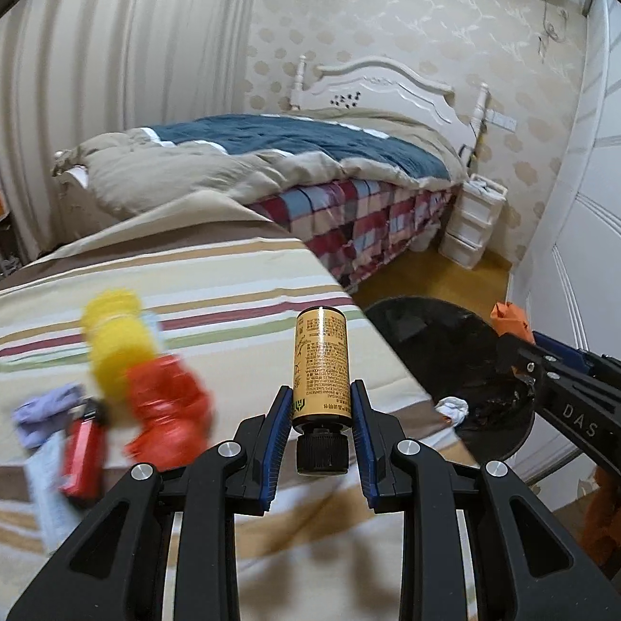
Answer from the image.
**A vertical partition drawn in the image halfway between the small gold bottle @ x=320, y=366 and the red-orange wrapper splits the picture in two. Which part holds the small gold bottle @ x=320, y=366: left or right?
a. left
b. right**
b

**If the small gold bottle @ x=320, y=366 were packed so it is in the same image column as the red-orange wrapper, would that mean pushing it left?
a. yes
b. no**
a

